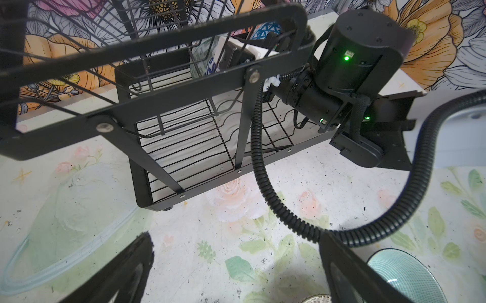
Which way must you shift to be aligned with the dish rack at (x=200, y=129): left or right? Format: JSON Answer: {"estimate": "left"}
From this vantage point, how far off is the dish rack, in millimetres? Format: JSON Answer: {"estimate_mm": 358}
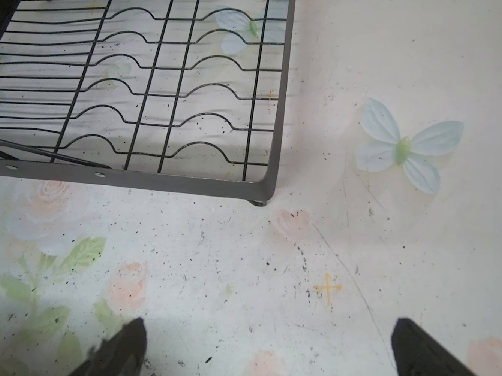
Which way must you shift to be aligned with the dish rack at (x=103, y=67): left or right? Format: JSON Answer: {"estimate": "left"}
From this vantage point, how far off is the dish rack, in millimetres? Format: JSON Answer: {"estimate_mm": 308}
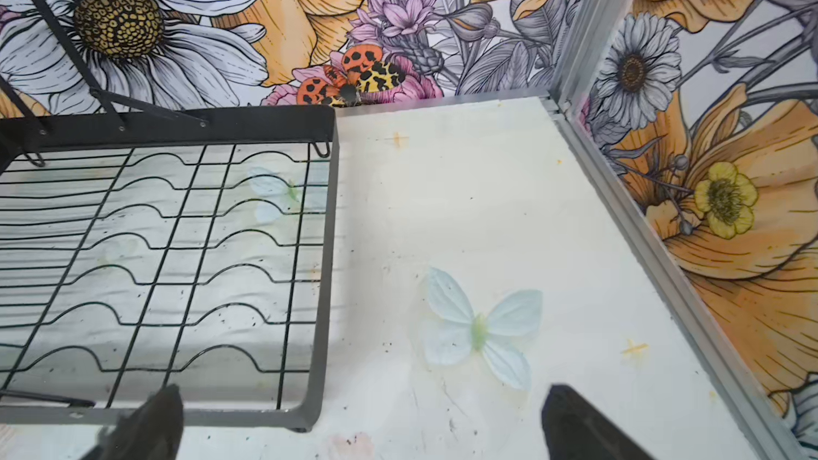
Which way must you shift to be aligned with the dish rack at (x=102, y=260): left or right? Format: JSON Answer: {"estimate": "left"}
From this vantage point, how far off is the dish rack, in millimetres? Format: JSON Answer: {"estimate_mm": 352}
